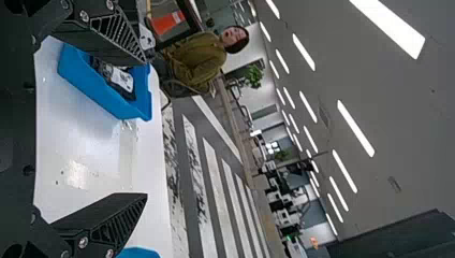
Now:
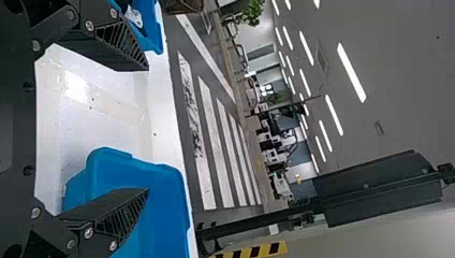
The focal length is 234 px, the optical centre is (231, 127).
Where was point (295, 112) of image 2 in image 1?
[304, 169]
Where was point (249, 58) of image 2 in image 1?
[253, 118]
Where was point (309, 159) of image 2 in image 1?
[324, 220]
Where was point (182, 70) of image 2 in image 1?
[187, 132]
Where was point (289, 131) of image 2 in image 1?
[299, 189]
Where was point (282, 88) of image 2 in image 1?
[289, 146]
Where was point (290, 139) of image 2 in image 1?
[301, 198]
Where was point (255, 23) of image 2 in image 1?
[257, 86]
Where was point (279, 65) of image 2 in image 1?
[283, 123]
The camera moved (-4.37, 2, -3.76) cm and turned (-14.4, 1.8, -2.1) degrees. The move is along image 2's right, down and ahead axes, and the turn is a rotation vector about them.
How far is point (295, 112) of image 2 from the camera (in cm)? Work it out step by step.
Same point in image 1: (304, 169)
Lens distortion: small
Corrected for the turn = (304, 169) rotated by (14.4, -1.8, 2.1) degrees = (295, 112)
Disparity in x = 295 - 295 = 0 px, too small to triangulate
Estimated depth ~ 714.6 cm
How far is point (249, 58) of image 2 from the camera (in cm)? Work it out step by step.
Same point in image 1: (253, 118)
Lens distortion: small
Corrected for the turn = (253, 118) rotated by (14.4, -1.8, 2.1) degrees = (248, 58)
Disparity in x = 248 - 249 = -1 px, too small to triangulate
Estimated depth ~ 824.0 cm
